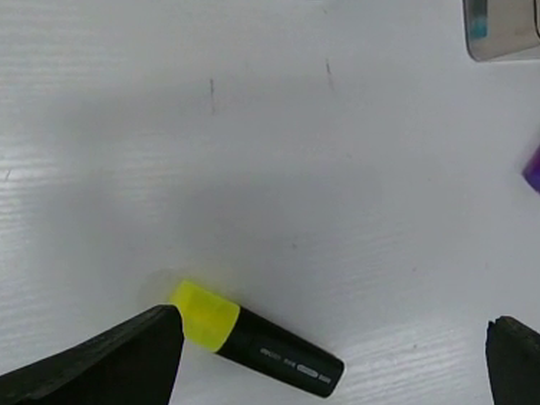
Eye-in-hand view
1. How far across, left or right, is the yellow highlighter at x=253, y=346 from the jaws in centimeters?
4.6 cm to the left
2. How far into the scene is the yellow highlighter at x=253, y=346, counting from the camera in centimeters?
29.1 cm
